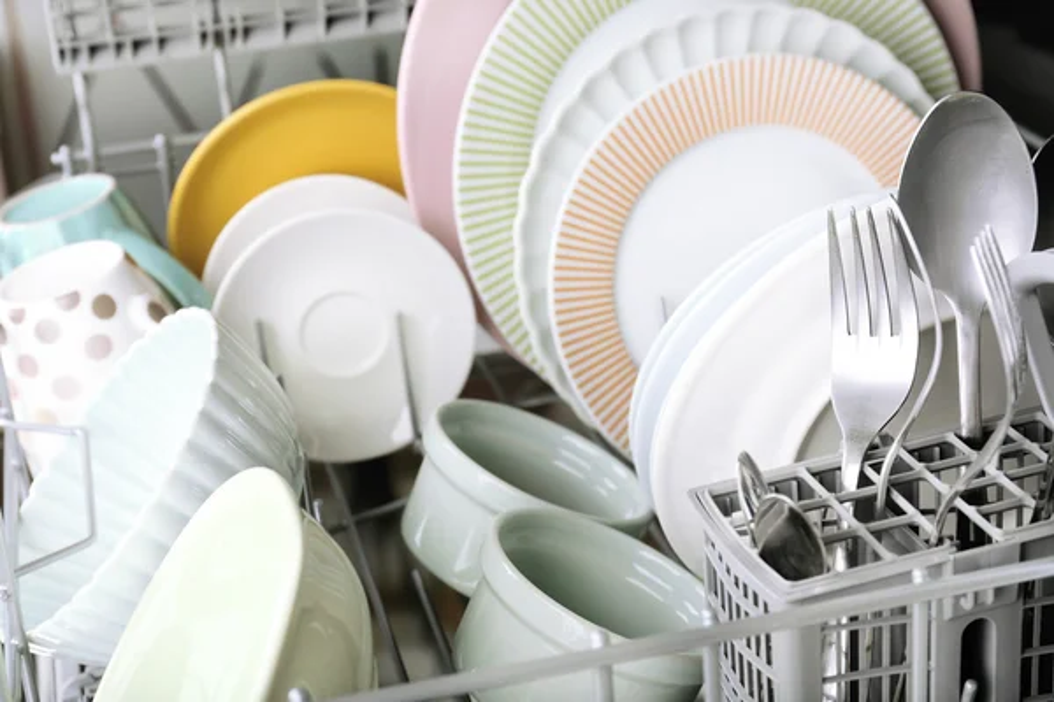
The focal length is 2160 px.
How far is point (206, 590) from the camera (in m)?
0.782
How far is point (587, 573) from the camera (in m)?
0.890
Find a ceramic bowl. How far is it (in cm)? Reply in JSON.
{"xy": [146, 474], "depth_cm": 93.5}
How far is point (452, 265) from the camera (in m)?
1.083
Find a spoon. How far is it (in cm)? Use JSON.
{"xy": [961, 206], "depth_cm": 81.6}
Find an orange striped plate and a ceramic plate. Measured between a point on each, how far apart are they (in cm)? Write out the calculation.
Orange striped plate: pixel (659, 146), depth: about 98.8 cm
Ceramic plate: pixel (701, 199), depth: about 100.9 cm
Difference in the image plane: about 3.1 cm
Depth difference = 100.9 - 98.8 = 2.1 cm
Distance = sqrt(difference in the image plane^2 + depth difference^2) = sqrt(3.1^2 + 2.1^2) = 3.7 cm
